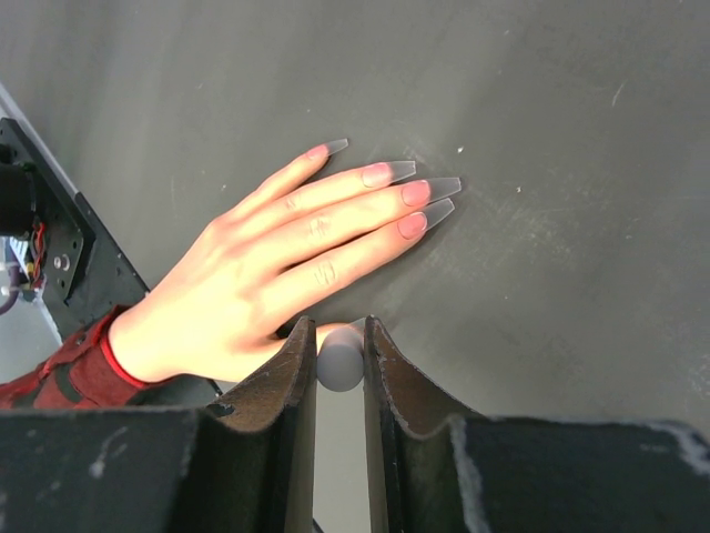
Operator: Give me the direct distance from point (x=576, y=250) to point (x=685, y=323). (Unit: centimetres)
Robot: ~3.9 cm
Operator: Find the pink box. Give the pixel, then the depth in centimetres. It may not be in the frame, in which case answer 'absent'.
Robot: absent
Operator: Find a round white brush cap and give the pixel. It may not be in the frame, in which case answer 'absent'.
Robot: (x=340, y=364)
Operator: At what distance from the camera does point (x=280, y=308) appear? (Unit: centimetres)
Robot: ~19.4 cm
